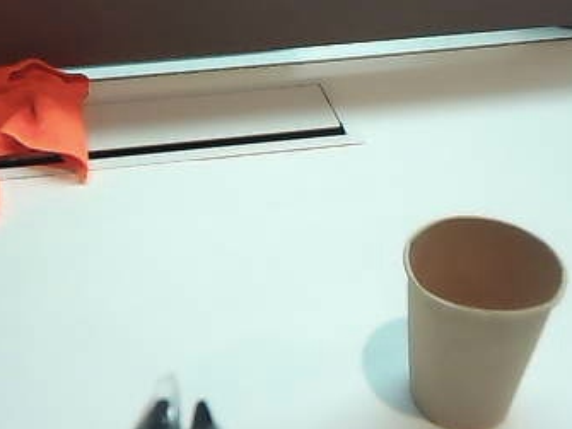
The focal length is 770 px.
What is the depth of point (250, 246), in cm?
52.8
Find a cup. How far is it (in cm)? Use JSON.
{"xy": [487, 281], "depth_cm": 41.3}
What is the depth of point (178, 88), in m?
0.721
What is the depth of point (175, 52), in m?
0.723
